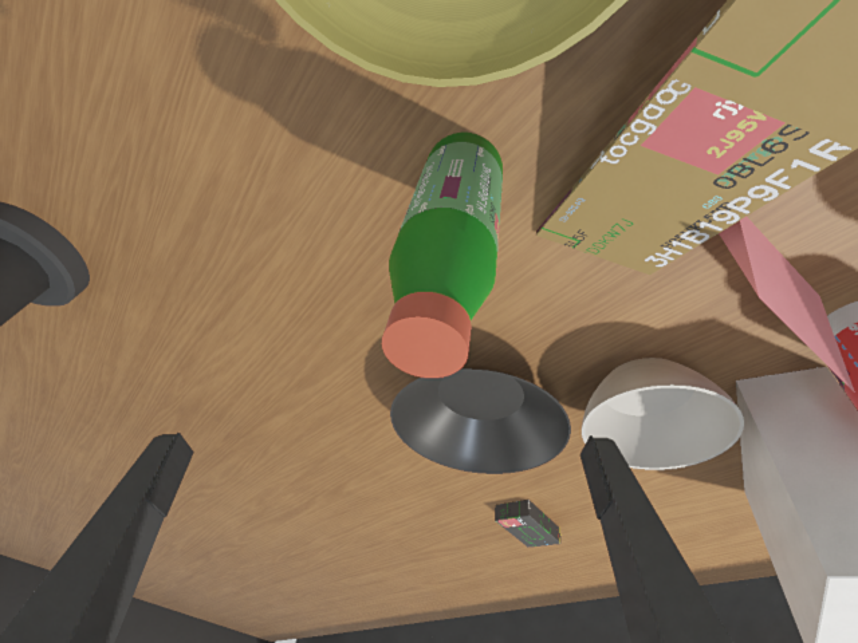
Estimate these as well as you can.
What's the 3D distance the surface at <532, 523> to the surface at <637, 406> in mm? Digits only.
228
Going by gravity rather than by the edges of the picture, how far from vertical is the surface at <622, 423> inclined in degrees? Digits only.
32
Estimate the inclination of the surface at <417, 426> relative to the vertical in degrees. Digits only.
44
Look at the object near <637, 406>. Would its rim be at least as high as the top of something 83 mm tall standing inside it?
No.
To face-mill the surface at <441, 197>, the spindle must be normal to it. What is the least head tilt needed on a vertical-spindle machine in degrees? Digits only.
90
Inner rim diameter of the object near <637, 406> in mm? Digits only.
102
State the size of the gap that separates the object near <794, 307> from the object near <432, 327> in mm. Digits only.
124
